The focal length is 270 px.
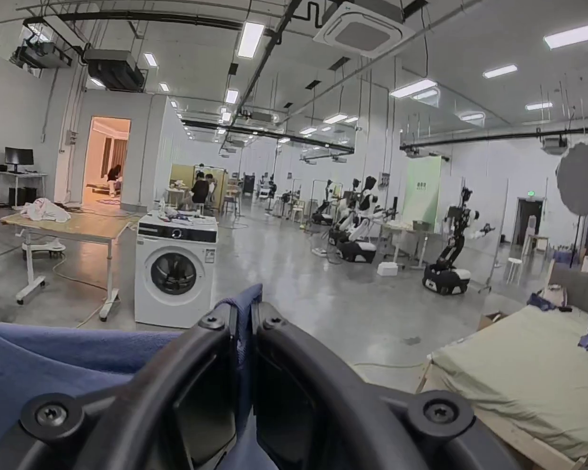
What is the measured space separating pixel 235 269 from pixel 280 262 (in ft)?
3.00

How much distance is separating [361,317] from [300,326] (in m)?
0.72

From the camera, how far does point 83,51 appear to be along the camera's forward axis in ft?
12.01

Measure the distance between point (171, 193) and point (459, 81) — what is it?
911.2 cm

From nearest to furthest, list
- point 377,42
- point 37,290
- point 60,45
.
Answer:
point 37,290 < point 377,42 < point 60,45

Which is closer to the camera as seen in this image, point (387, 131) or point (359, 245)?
point (359, 245)

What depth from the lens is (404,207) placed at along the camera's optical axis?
18.084 ft

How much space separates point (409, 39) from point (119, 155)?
24.463 ft

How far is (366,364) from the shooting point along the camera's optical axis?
1922 millimetres

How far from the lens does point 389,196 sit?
7101mm

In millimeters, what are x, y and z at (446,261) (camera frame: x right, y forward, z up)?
(2285, 3670, -469)

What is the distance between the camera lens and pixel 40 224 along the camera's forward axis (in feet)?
4.49

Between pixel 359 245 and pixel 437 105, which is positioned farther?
pixel 437 105

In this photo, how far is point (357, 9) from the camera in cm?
224.8

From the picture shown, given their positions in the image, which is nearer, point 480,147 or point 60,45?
point 60,45

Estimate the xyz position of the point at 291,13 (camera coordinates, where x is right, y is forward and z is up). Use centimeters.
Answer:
(8.6, 285.4, 303.0)

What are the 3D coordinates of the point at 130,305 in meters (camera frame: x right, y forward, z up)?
(-1.407, 2.058, -0.682)

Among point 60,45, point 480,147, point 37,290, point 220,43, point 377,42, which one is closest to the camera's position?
point 37,290

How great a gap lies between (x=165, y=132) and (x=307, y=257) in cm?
487.6

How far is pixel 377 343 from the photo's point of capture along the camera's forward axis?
88.28 inches

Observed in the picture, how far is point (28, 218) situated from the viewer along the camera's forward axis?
134.5 cm

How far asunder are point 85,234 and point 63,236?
0.18 m

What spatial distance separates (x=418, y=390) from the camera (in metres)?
1.41
